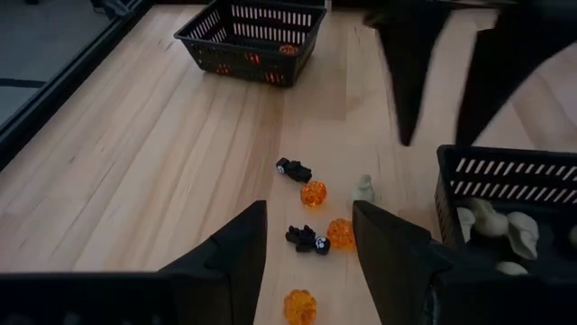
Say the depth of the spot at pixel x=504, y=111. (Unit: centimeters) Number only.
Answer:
31.1
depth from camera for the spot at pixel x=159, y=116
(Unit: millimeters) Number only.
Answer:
331
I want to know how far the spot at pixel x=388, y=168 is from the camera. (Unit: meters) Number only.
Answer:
0.272
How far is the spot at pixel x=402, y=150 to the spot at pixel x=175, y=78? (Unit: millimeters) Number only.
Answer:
291
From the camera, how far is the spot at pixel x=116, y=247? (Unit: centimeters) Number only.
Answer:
23.5
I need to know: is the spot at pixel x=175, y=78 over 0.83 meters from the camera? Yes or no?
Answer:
no
